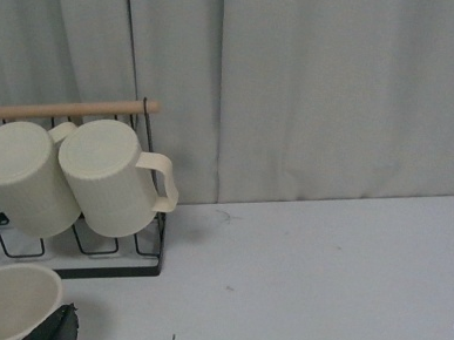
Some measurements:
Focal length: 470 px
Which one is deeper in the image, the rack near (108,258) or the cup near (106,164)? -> That would be the rack.
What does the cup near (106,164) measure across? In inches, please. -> 3.5 in or so.
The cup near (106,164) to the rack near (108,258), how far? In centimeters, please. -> I get 15.1 cm.
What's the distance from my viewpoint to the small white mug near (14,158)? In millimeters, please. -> Around 416 mm.
